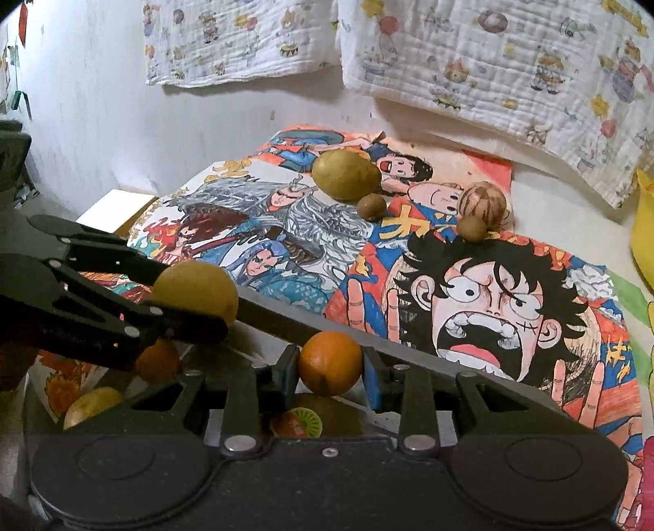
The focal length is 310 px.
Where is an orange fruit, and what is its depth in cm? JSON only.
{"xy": [330, 362], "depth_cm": 12.9}
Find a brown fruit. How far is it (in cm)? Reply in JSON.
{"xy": [371, 207], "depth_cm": 28.5}
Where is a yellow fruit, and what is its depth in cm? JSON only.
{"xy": [191, 286], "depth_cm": 17.5}
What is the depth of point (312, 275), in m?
0.24
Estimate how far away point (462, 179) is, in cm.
36.4
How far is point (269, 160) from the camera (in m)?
0.39
